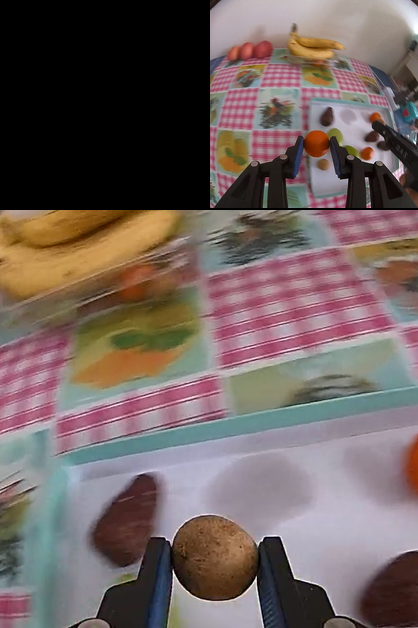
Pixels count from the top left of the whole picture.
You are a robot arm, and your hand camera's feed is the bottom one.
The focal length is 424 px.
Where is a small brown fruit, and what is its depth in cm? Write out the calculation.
Position in the image: (216, 556)
Edges: (214, 515), (214, 601)
Size in the image = 601 - 515 = 86 px
True size ≈ 2.3 cm
Distance = focal length × true size / size in the image = 424 × 2.3 / 86 = 11.3 cm
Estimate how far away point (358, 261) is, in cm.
30.5
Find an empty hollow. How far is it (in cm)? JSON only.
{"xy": [264, 489], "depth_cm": 22.5}
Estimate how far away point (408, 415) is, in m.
0.214
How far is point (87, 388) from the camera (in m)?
0.296
